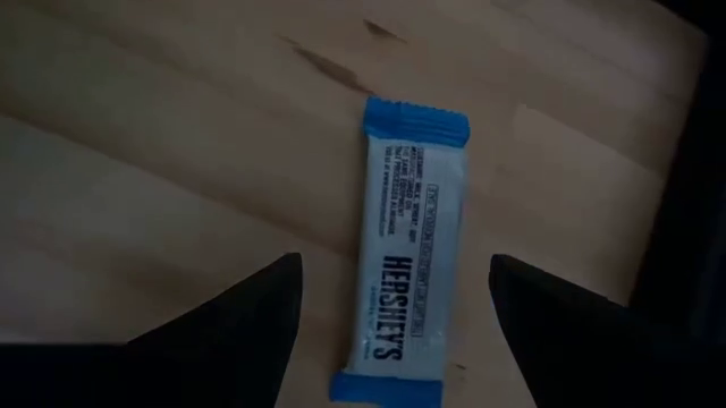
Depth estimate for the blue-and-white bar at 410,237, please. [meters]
approximately 0.111 m
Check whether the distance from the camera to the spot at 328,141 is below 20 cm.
yes
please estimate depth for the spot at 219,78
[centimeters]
approximately 10.6 cm
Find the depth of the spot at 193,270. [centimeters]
approximately 10.3 cm
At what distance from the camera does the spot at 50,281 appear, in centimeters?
approximately 9.5 cm
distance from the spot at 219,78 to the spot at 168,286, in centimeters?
approximately 6.0 cm
